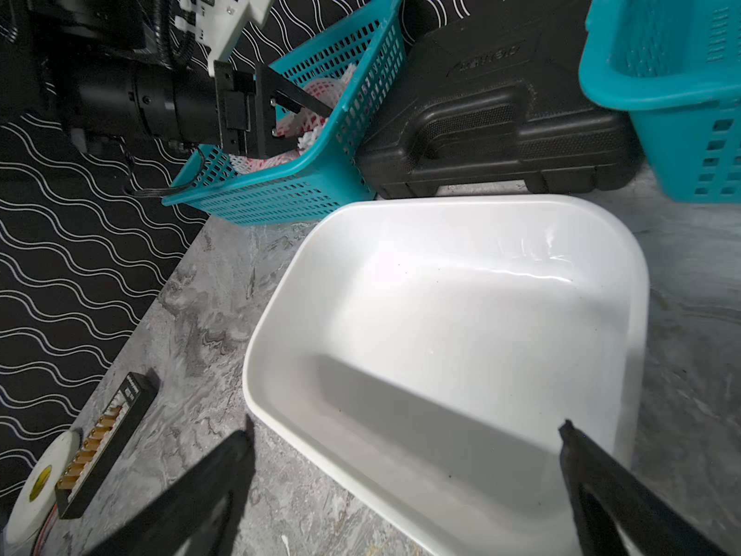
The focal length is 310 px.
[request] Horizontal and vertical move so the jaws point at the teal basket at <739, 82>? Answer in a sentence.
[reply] In the wrist camera view, aligning the jaws with the teal basket at <739, 82> takes a move of 10.9 cm right and 9.4 cm up.
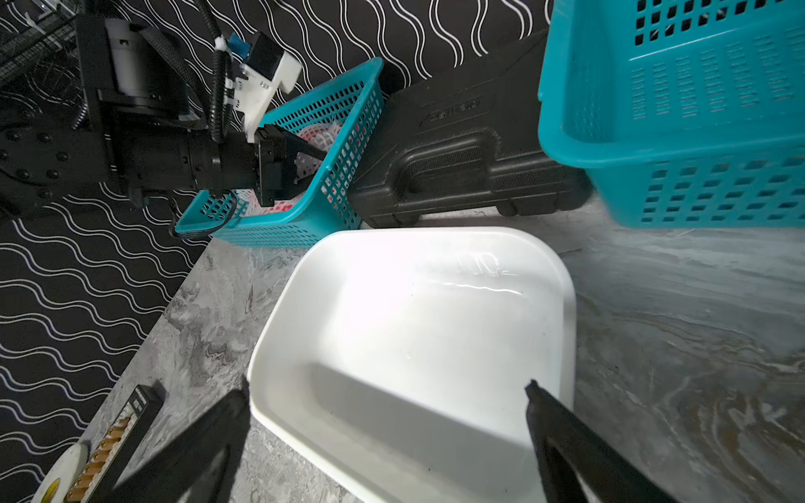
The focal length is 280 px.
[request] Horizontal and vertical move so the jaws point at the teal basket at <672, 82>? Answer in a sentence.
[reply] In the wrist camera view, aligning the jaws with the teal basket at <672, 82> takes a move of 24.9 cm right and 9.7 cm up.
